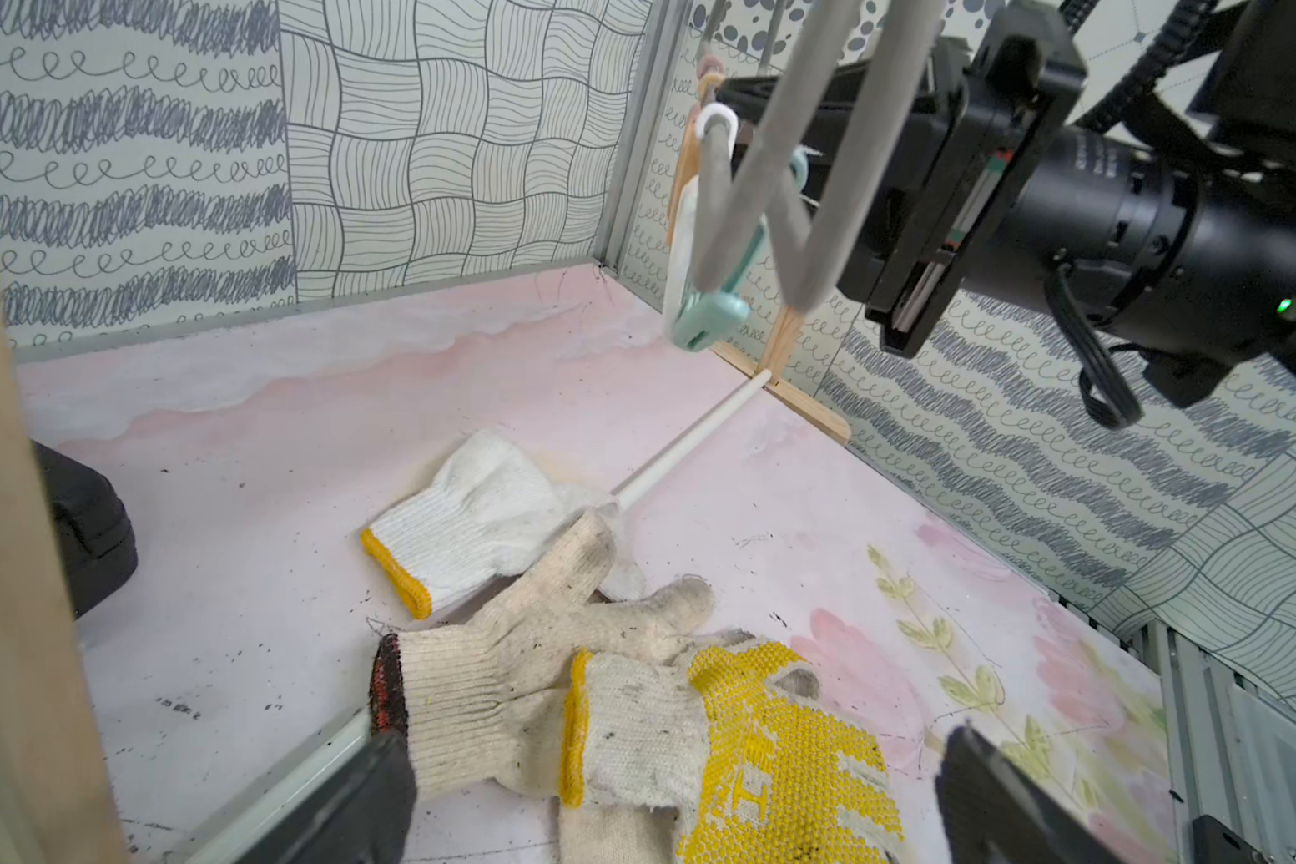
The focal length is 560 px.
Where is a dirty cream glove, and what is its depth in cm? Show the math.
Pixel: (471, 530)
Opposite edges: (360, 533), (618, 509)
Size in pixels = sqrt((618 - 360)**2 + (533 - 509)**2) = 259 px
Actual size ~ 15.2 cm
Depth = focal length * actual size / size in pixels = 560 * 15.2 / 259 = 32.9 cm
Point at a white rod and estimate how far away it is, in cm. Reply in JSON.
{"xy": [666, 461], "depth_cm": 46.7}
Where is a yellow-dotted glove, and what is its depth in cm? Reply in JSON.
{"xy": [711, 735], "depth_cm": 27.2}
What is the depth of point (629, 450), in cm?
47.2
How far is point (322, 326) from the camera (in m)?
0.454
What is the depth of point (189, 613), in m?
0.270
